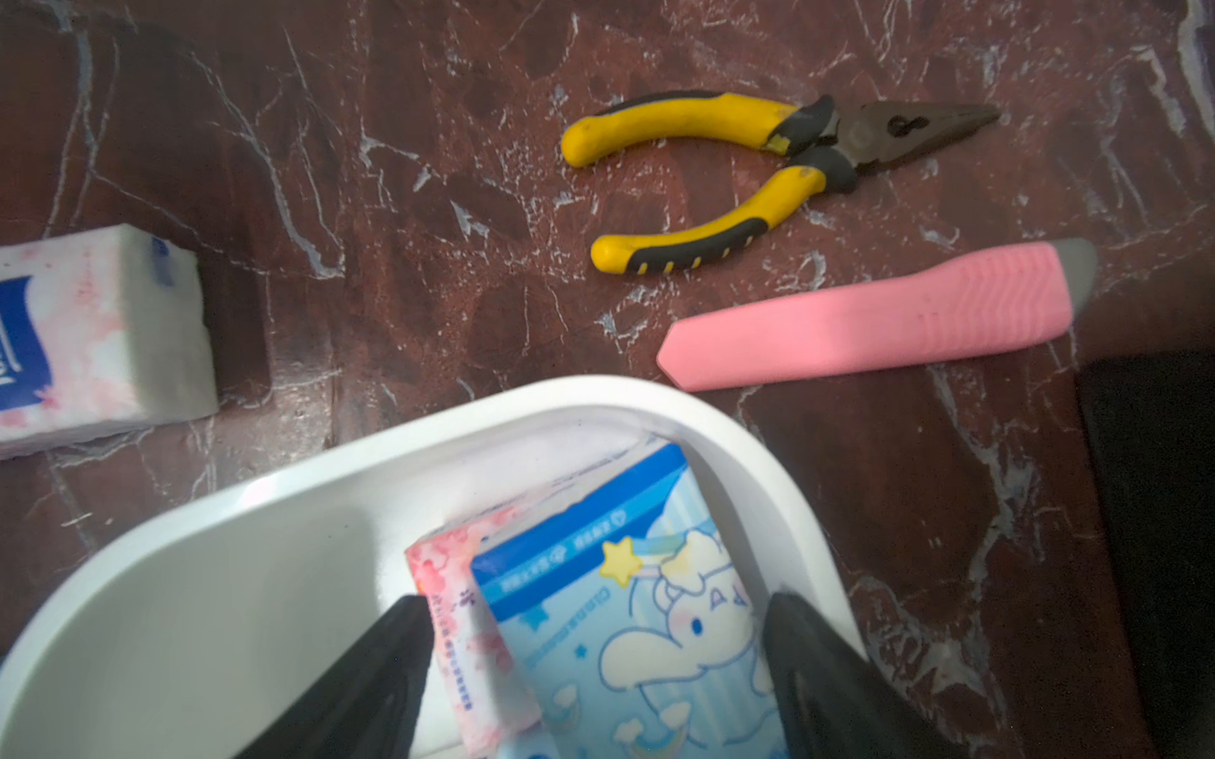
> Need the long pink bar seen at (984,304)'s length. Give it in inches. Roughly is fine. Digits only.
6
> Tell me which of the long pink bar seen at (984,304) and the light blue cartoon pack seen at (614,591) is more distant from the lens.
long pink bar
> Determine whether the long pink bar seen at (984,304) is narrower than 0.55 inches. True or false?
false
